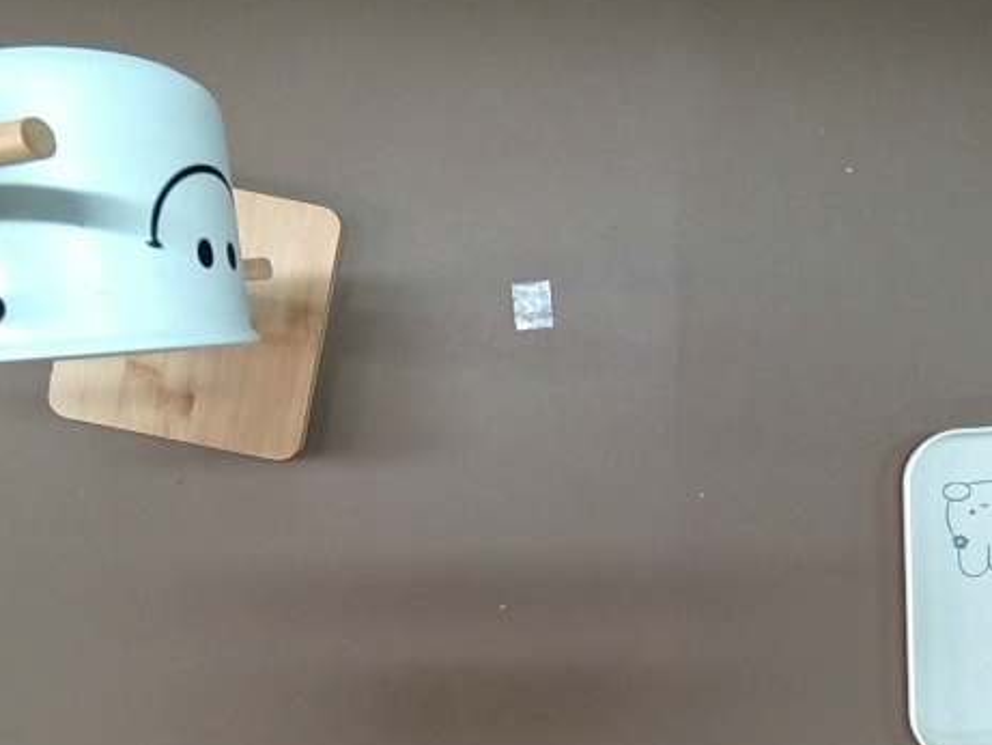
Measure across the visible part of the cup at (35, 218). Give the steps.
True span ≈ 8.6 cm
Opposite edges: (20, 49), (48, 357)
Apparent span = √((48 - 20)² + (357 - 49)²) = 309 px
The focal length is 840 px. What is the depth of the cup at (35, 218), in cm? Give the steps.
Distance = focal length × true span / apparent span = 840 × 8.6 / 309 = 23.4 cm
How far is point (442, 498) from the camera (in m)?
0.54
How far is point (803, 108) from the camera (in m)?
0.52
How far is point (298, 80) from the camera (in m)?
0.52
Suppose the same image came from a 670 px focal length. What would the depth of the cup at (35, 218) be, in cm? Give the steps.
Distance = focal length × true span / apparent span = 670 × 8.6 / 309 = 18.6 cm
